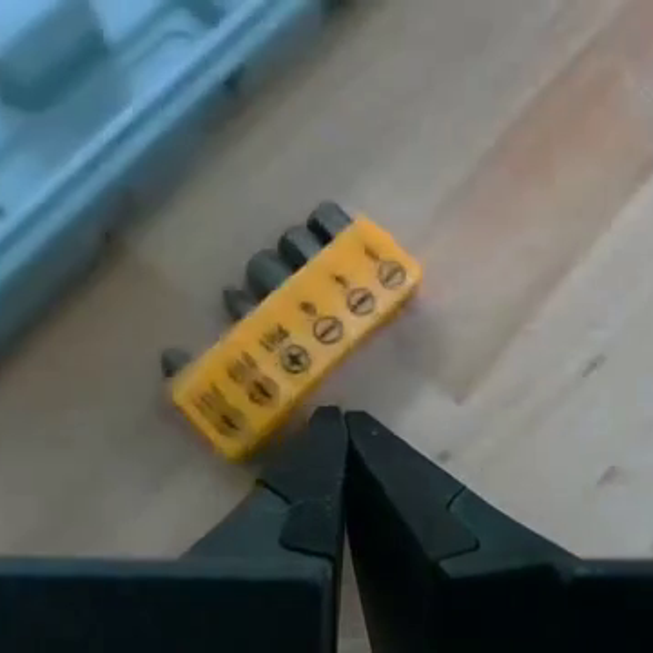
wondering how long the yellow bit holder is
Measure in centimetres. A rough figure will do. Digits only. 5
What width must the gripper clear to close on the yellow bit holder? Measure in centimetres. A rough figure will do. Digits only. 2
